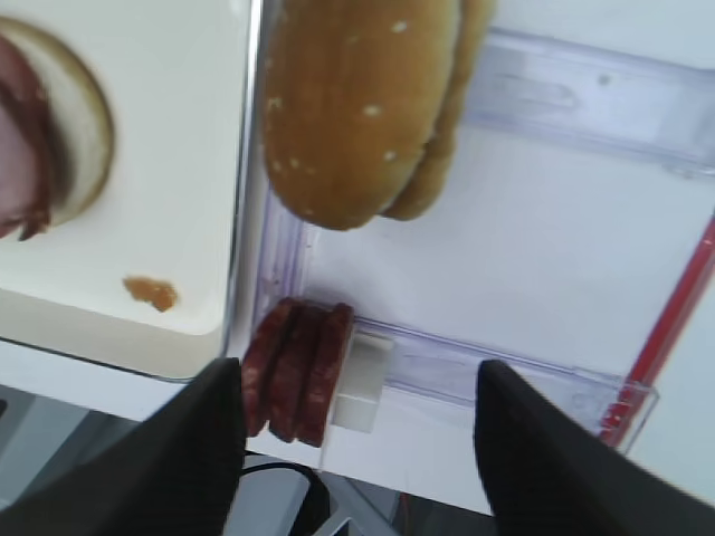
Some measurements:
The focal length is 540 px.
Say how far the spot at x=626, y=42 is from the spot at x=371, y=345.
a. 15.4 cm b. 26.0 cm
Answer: a
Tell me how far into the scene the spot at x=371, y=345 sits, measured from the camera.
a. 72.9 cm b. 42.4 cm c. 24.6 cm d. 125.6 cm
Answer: c
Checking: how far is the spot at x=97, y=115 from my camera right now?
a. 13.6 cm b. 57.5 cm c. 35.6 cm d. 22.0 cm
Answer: d
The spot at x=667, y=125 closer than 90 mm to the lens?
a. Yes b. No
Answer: b
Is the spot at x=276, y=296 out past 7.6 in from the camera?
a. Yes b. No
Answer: a
